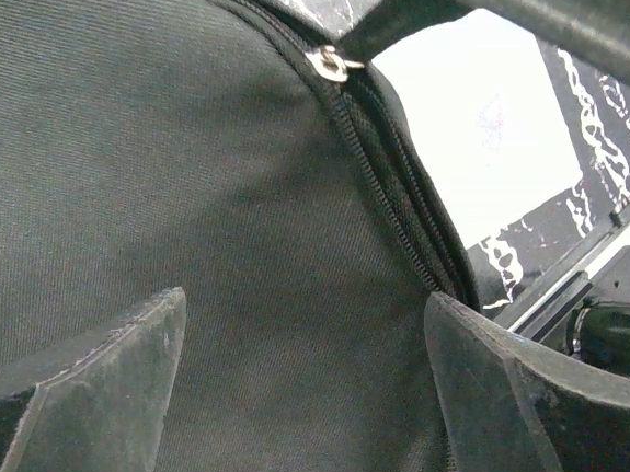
Tell me the distance from the camera to pixel (276, 382). Answer in centimetres. Leave out the unit.
23
Tell me the distance from the camera to pixel (602, 141). Answer in centimetres. Leave out the unit.
43
Tell me the distance from the camera to pixel (444, 355). Answer in centimetres. Leave out the unit.
13
Tell me the distance from the camera to pixel (309, 434). Answer in centimetres. Leave out the unit.
24
